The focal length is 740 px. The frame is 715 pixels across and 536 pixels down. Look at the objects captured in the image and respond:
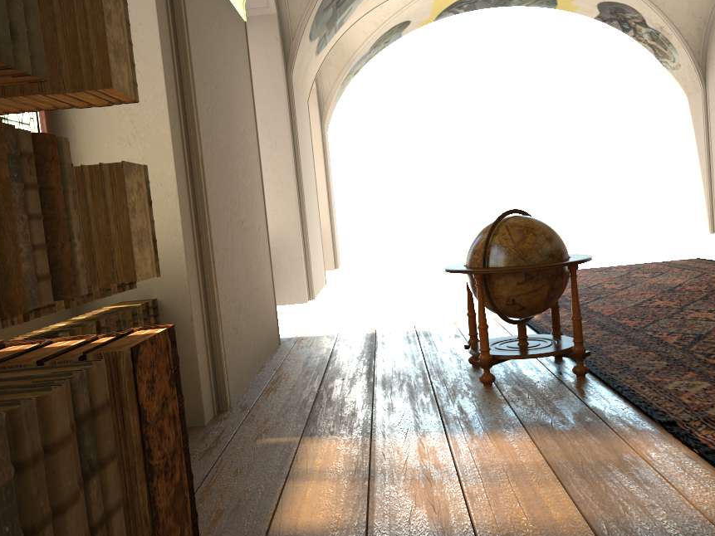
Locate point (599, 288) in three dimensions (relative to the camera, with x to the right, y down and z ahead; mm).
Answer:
(3800, 319, 11443)

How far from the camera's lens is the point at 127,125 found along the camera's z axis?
18.4 ft

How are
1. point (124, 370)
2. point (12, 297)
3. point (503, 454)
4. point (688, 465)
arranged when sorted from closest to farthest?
point (12, 297)
point (124, 370)
point (688, 465)
point (503, 454)

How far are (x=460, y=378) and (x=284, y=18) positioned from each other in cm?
915

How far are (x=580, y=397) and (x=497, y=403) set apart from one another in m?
0.61

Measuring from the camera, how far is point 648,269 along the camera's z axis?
1347 centimetres

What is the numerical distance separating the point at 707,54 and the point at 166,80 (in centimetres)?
1961

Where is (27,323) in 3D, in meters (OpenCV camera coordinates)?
(-2.21, 0.37, 4.99)

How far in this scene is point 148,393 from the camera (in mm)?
1614

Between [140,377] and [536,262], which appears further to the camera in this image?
[536,262]

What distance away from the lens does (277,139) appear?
528 inches

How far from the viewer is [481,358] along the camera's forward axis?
20.0ft

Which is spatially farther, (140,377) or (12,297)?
(140,377)

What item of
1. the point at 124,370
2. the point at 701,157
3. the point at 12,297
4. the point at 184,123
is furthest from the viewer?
the point at 701,157

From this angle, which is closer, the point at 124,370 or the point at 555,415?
the point at 124,370

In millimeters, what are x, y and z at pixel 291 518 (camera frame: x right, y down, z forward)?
(-337, 1289, 3784)

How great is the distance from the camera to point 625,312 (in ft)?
29.3

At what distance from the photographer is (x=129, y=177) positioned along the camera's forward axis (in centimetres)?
164

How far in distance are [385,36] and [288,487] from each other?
18969 millimetres

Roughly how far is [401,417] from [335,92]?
56.8ft

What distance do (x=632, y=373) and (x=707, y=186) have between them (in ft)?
58.3

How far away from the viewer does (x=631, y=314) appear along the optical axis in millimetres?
8775

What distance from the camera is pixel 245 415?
595 centimetres
